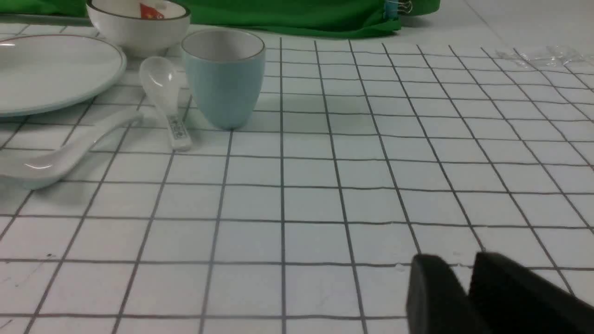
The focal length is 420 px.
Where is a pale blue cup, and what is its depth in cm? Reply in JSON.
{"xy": [225, 79], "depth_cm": 36.6}
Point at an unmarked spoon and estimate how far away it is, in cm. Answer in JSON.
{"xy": [56, 155], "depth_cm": 36.2}
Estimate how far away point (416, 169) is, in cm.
38.2
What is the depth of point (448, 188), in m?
0.364
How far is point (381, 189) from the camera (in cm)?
35.7
